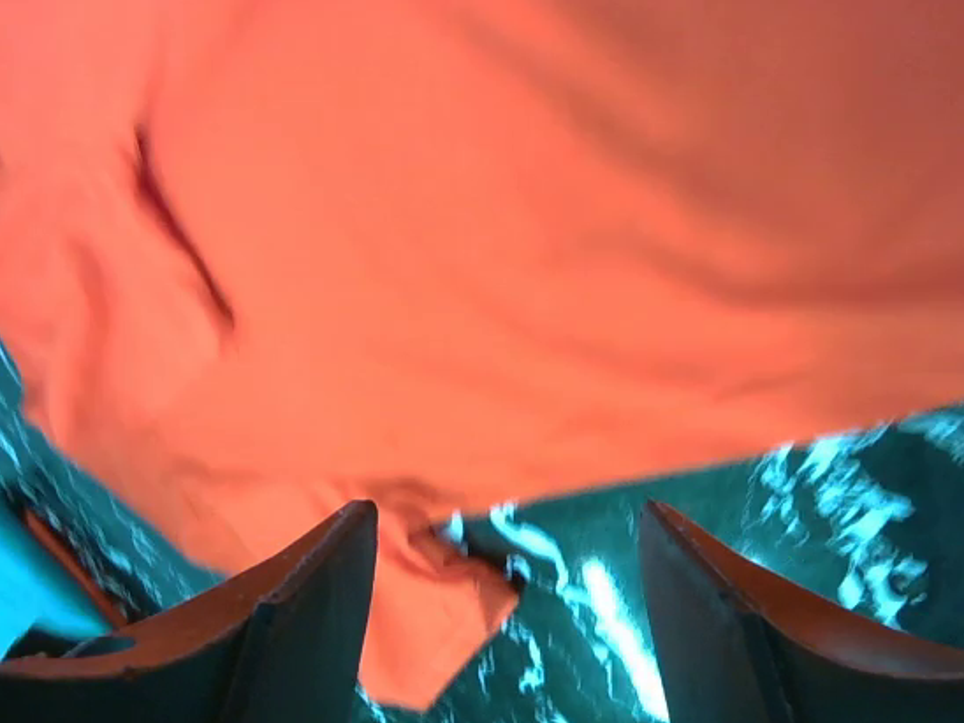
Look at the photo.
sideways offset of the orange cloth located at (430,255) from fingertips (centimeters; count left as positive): 3
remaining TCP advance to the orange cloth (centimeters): 12
